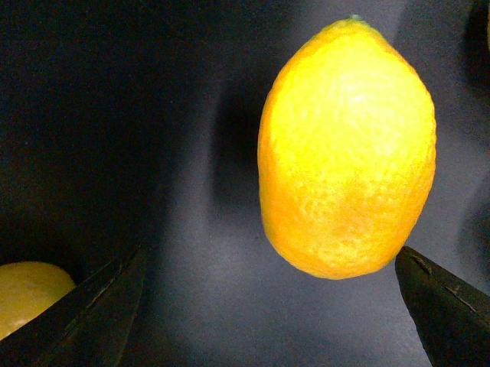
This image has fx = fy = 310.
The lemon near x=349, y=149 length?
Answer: 0.08 m
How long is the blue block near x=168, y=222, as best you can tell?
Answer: not visible
